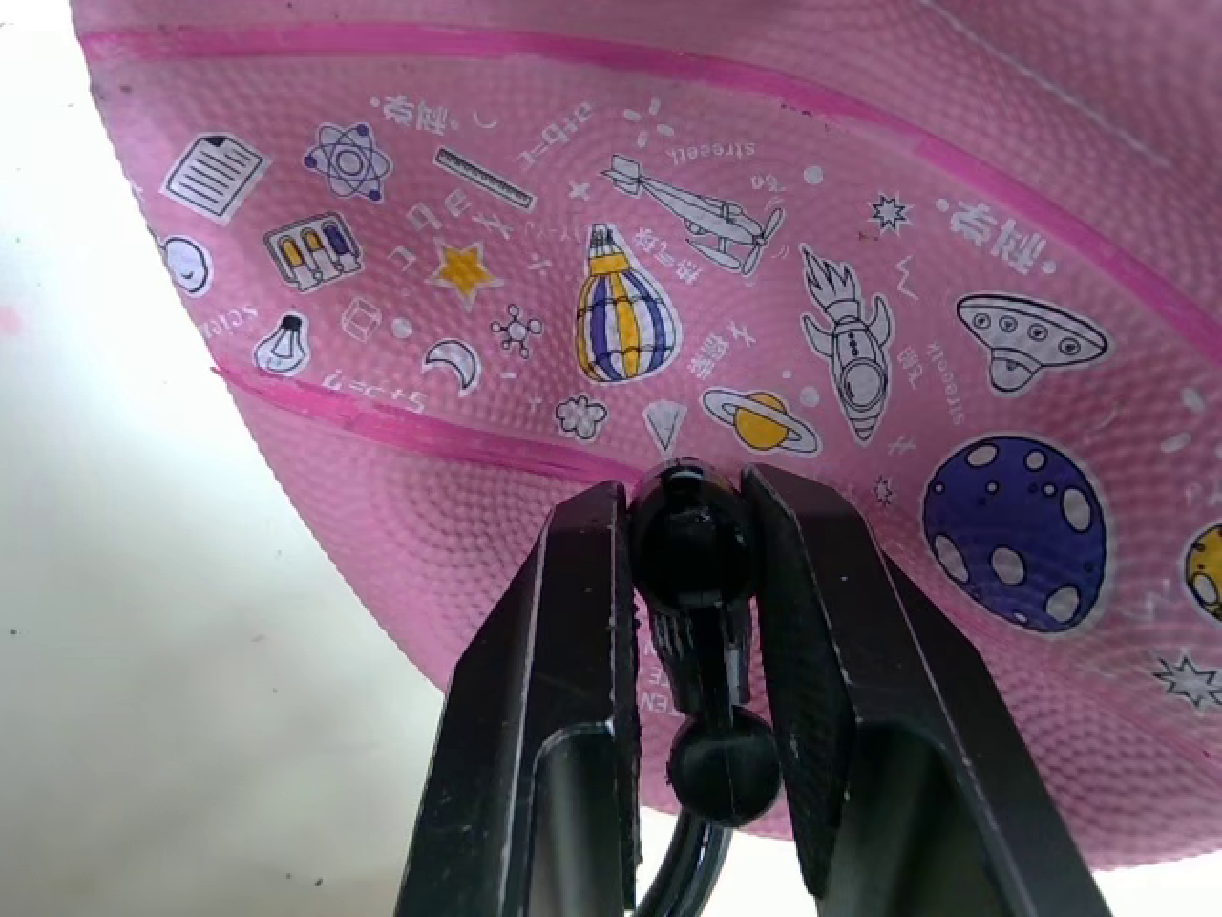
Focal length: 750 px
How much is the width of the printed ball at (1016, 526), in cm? It's about 2.4 cm across.
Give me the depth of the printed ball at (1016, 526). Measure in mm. It's roughly 91 mm from the lens.
